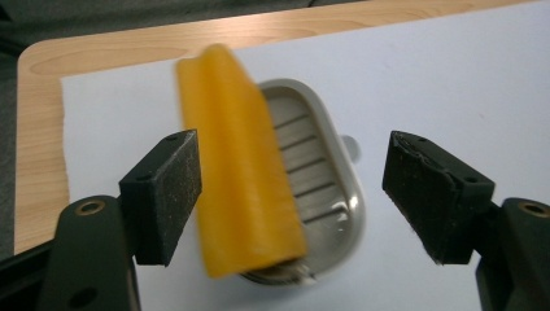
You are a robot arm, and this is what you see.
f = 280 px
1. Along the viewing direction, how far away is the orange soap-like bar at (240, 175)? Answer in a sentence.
The orange soap-like bar at (240, 175) appears at a camera distance of 6.5 inches.
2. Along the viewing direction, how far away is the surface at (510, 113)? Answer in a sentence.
The surface at (510, 113) appears at a camera distance of 10.9 inches.
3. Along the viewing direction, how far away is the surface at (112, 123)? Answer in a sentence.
The surface at (112, 123) appears at a camera distance of 8.6 inches.
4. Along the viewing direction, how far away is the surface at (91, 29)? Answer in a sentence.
The surface at (91, 29) appears at a camera distance of 40.6 inches.
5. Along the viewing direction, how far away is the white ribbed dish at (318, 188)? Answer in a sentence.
The white ribbed dish at (318, 188) appears at a camera distance of 7.0 inches.
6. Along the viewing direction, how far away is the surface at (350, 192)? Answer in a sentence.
The surface at (350, 192) appears at a camera distance of 6.7 inches.
